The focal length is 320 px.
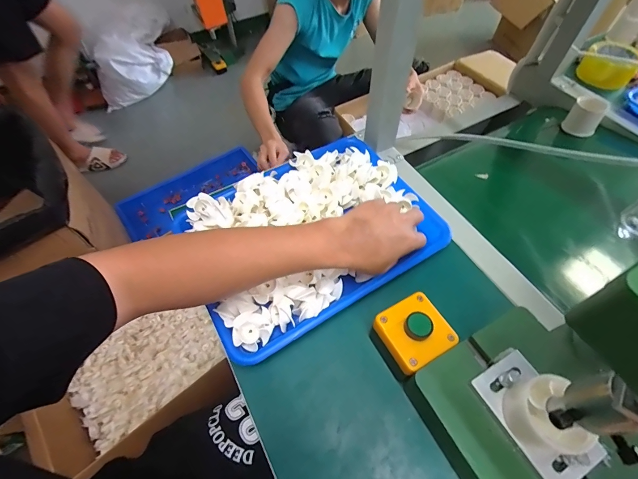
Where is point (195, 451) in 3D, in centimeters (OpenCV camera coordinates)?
(-18.4, 31.6, 48.3)

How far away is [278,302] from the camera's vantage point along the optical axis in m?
0.385

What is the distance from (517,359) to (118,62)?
6.658 ft

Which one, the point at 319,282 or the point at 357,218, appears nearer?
the point at 357,218

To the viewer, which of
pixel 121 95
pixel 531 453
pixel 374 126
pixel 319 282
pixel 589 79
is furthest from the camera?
pixel 121 95

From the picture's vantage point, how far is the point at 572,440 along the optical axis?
0.828 ft

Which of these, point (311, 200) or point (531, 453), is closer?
point (531, 453)

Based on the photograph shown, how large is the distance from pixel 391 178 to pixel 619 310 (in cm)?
40.0

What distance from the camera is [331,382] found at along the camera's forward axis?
0.379 meters

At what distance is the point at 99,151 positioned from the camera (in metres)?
1.513

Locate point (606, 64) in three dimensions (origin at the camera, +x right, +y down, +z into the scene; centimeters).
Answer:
(59.7, -36.3, 67.1)

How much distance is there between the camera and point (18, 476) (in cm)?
40.4

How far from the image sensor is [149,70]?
5.807 ft

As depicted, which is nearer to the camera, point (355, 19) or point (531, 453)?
point (531, 453)

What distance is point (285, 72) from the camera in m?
1.205

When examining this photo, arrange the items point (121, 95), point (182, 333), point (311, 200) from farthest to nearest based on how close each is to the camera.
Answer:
point (121, 95)
point (182, 333)
point (311, 200)

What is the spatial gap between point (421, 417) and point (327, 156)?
1.236 ft

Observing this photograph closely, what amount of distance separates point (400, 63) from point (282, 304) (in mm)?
363

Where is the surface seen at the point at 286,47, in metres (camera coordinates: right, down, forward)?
(-0.106, -0.620, 1.045)

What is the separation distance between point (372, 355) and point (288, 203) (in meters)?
0.231

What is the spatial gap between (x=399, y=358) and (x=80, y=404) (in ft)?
2.933

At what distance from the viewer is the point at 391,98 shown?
486mm

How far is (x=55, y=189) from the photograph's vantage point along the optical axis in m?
0.769
